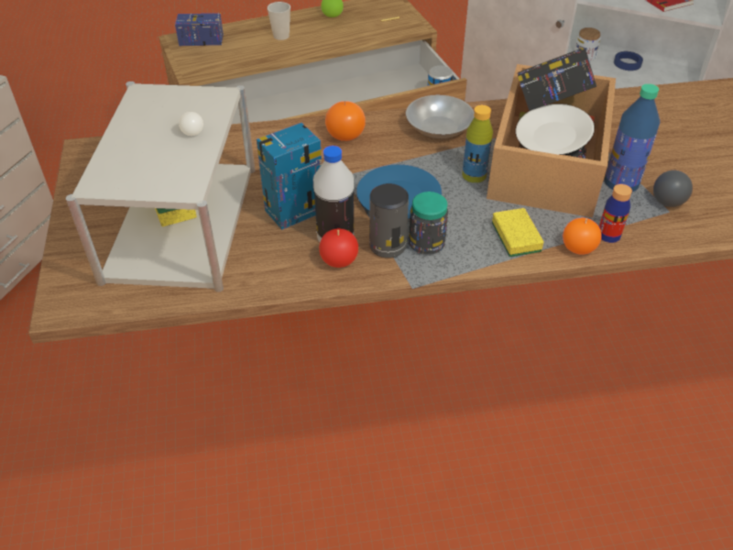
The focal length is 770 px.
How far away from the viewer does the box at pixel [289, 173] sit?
Approximately 1.33 m.
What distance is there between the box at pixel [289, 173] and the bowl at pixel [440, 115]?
Approximately 0.47 m.
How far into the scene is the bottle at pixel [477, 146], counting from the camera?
Approximately 1.44 m.
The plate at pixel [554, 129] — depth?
Approximately 1.47 m.
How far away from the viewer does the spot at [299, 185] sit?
Approximately 1.37 m.
